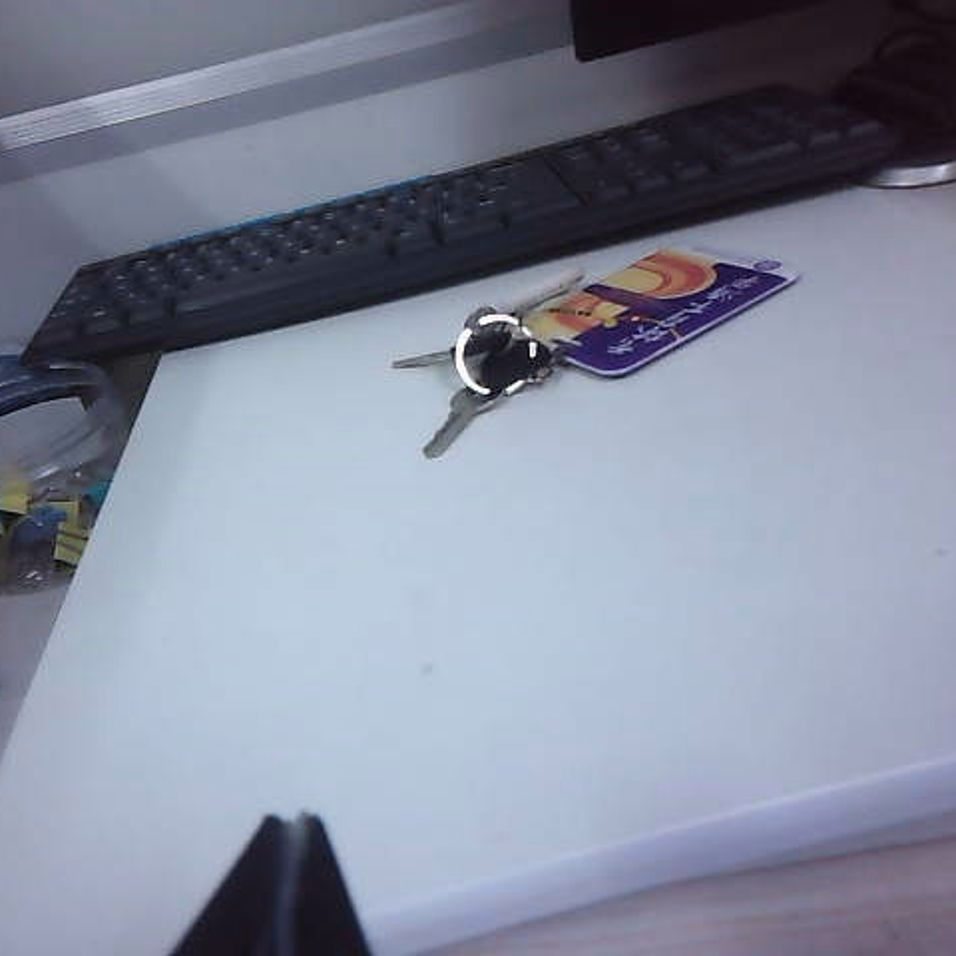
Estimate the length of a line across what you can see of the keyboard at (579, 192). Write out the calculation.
Physical size ≈ 42.7 cm
Edge pixels: (36, 329), (875, 119)
Size in the image = √((875 − 36)² + (329 − 119)²) = 865 px
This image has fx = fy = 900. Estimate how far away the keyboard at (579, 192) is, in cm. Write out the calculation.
Distance = focal length × physical size ÷ size in the image = 900 × 42.7 ÷ 865 = 44.4 cm
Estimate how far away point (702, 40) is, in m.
0.526
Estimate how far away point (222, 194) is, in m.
0.565
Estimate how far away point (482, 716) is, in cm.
22.3
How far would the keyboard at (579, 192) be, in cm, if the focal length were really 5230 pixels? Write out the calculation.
Distance = focal length × physical size ÷ size in the image = 5230 × 42.7 ÷ 865 = 258.2 cm
